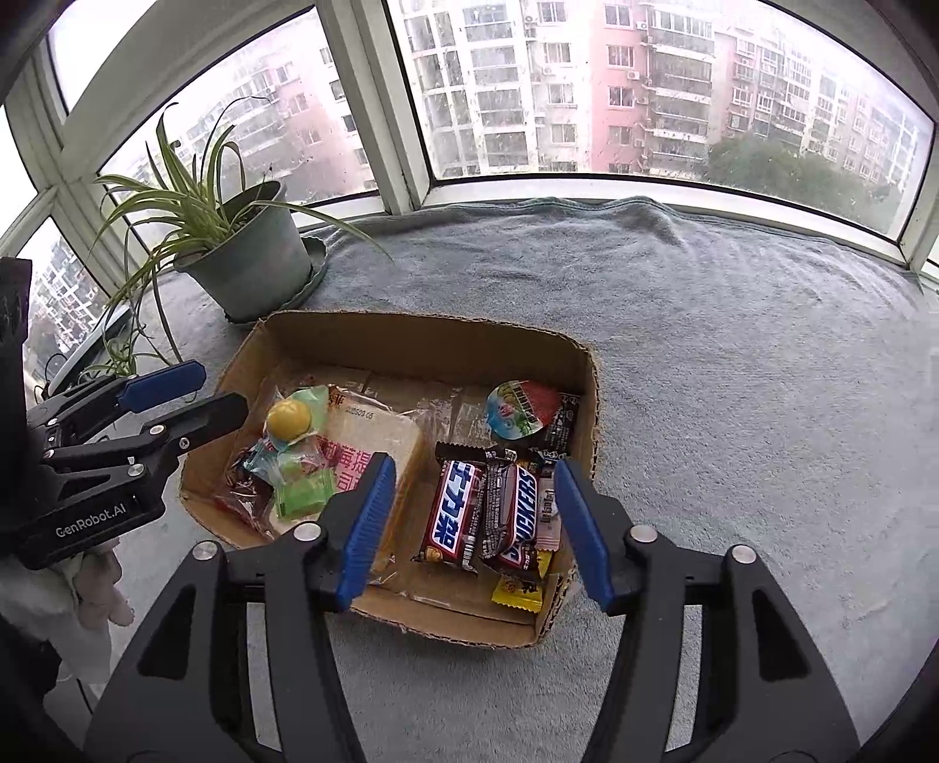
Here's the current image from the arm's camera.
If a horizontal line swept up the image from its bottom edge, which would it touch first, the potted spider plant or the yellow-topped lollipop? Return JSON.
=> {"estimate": "the yellow-topped lollipop"}
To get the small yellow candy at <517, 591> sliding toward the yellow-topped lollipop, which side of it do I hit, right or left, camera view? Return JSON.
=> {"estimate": "right"}
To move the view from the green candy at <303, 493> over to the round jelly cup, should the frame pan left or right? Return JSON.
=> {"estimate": "right"}
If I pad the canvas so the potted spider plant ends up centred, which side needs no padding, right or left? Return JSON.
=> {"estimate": "right"}
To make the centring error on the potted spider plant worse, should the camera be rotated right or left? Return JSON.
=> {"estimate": "right"}
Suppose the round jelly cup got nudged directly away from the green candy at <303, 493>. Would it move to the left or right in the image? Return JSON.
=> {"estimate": "right"}
